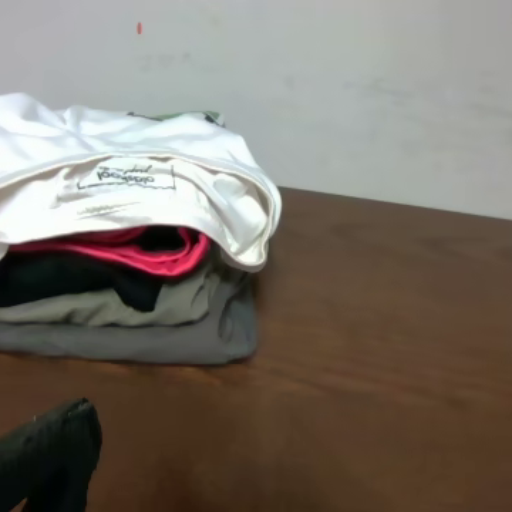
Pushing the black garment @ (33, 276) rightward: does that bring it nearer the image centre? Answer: yes
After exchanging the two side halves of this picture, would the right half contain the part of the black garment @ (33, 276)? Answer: yes
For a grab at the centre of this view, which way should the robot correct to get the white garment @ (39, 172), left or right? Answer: left
